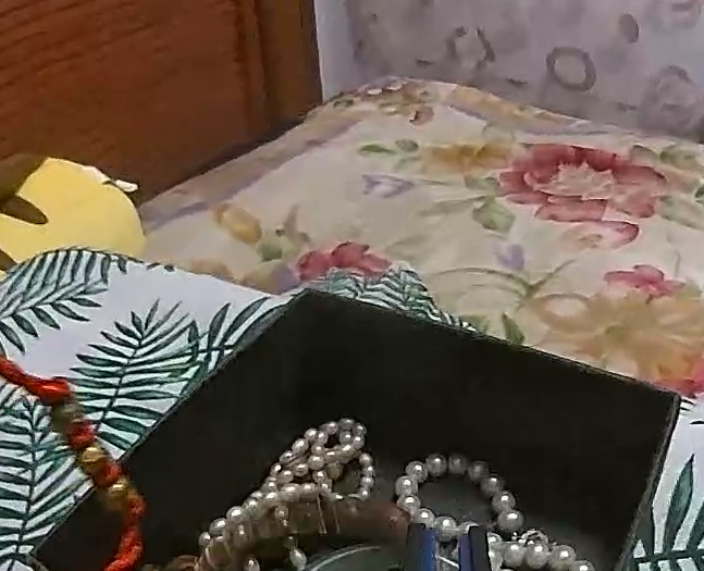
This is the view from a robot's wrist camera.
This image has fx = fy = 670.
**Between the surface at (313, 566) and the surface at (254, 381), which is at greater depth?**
the surface at (254, 381)

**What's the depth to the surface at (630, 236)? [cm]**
roughly 89.7 centimetres

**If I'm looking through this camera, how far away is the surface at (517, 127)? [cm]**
roughly 125.1 centimetres

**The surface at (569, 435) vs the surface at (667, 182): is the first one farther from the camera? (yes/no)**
no

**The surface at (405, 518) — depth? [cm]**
roughly 19.7 centimetres

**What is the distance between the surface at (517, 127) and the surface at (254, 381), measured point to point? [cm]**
roughly 114.7 centimetres

